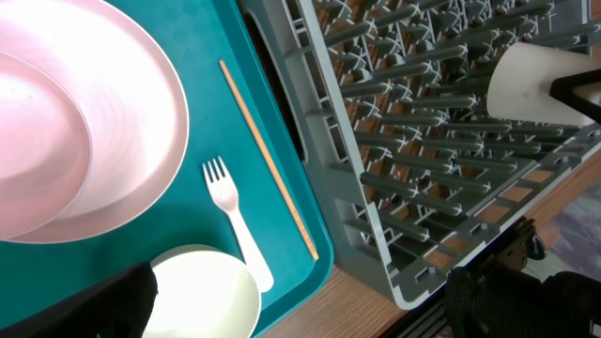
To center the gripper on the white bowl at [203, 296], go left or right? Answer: Left.
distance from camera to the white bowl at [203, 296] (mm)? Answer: 285 mm.
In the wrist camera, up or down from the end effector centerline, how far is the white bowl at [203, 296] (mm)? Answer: 160 mm down.
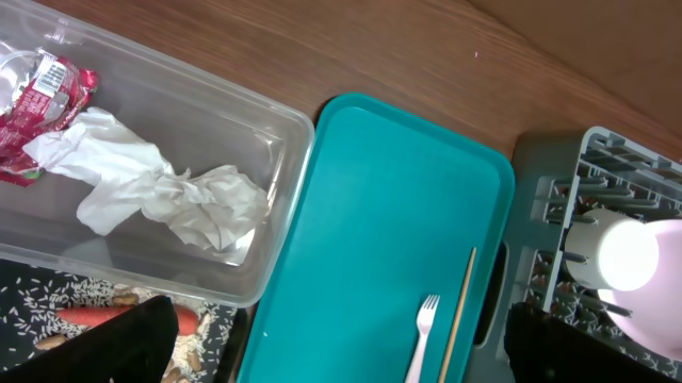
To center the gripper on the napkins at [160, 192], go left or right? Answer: Left.
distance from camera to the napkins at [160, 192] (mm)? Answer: 339 mm.
